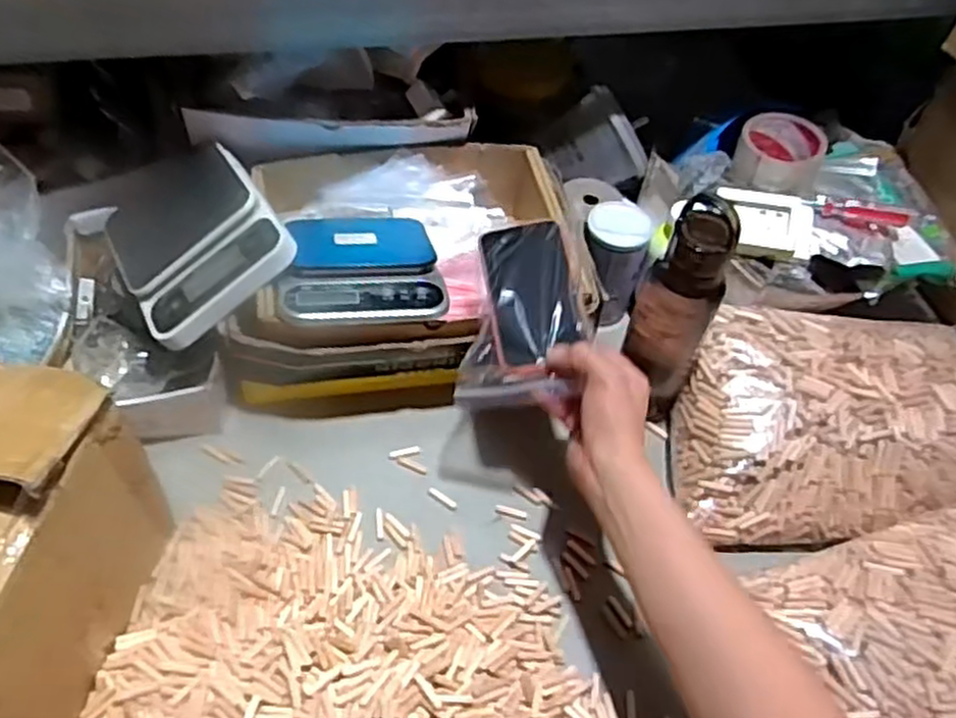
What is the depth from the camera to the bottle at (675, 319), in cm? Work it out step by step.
Edge pixels: (736, 213), (649, 414)
Actual span across the view ≈ 19.6 cm
Span in pixels = √((736 - 649)² + (414 - 213)²) = 219 px
Focal length ≈ 770 px
Distance from the camera = focal length · actual span / span in pixels = 770 · 19.6 / 219 = 68.9 cm
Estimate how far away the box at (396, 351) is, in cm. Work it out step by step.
Edge pixels: (227, 319), (595, 319)
Actual span across the view ≈ 37.1 cm
Span in pixels = 595 - 227 = 368 px
Distance from the camera = focal length · actual span / span in pixels = 770 · 37.1 / 368 = 77.6 cm
